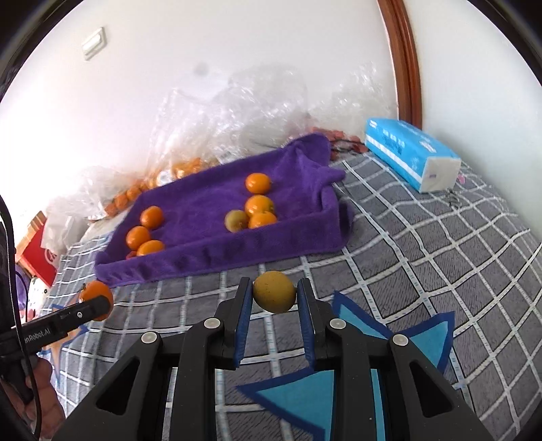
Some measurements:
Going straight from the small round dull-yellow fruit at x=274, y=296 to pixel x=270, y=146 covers 34 cm.
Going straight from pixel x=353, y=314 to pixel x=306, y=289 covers 7 cm.
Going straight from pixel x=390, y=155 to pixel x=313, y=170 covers 13 cm.
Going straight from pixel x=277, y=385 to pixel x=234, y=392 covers 3 cm.
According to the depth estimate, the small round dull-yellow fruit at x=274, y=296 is 11 cm from the camera.
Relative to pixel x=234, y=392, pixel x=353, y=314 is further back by 3 cm.
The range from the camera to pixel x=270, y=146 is 38 cm.
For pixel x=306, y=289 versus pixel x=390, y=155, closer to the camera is pixel x=306, y=289.
